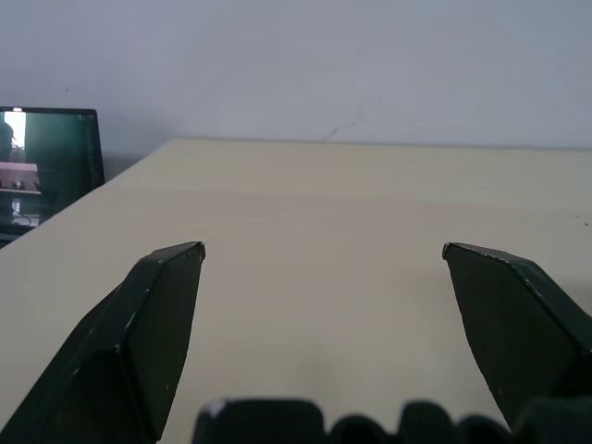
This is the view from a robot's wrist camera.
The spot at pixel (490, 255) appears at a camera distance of 3.2 inches.
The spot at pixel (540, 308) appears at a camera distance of 2.6 inches.
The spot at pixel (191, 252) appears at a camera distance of 3.6 inches.
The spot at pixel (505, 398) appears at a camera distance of 2.9 inches.
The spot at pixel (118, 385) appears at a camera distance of 2.4 inches.
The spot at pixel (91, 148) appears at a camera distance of 21.7 inches.
